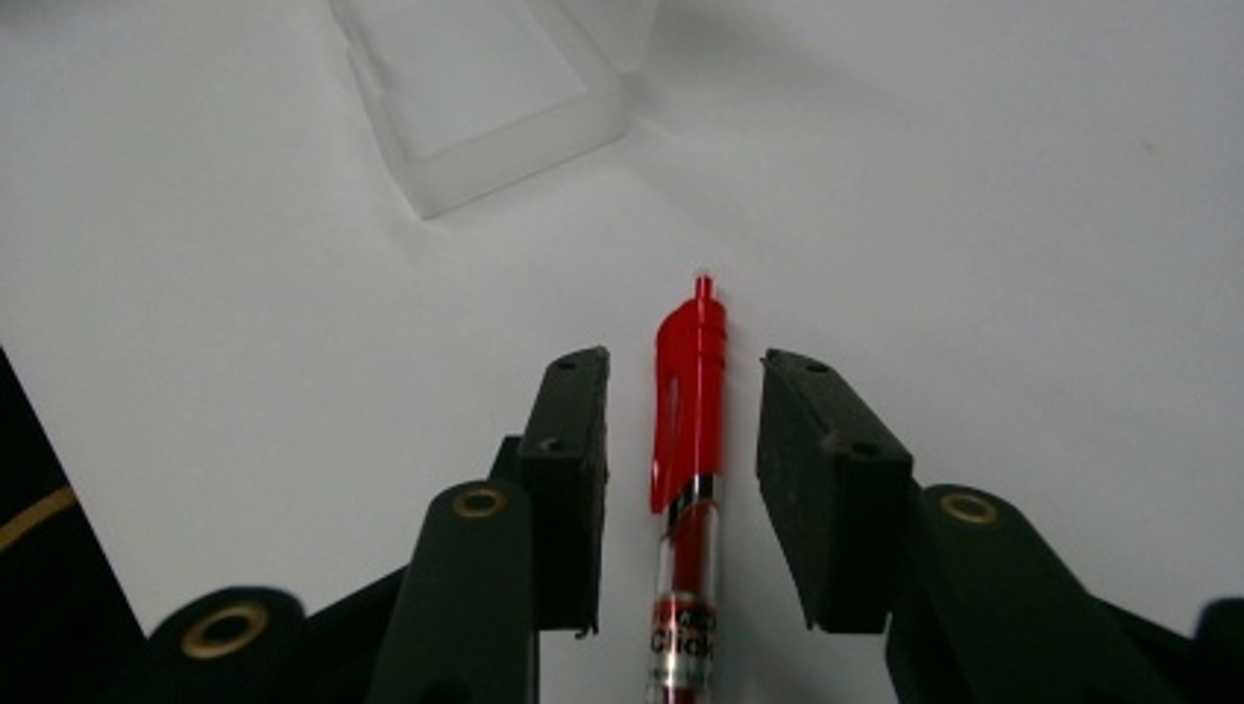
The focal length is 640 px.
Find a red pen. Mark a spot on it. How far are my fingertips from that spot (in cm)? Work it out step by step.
Where the fingertips would meet: at (671, 388), depth ≈ 11.2 cm
Red pen: at (693, 330), depth ≈ 15.0 cm
Forward = object depth − fingertip depth = 15.0 − 11.2 = 3.8 cm
Right of the fingertips ≈ 0.8 cm
Down from the fingertips ≈ -1.2 cm
Total distance = √(forward² + right² + down²) = √(3.8² + 0.8² + (-1.2)²) = 4.1 cm
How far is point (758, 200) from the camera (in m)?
0.177
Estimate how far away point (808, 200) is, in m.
0.175
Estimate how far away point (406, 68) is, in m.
0.239
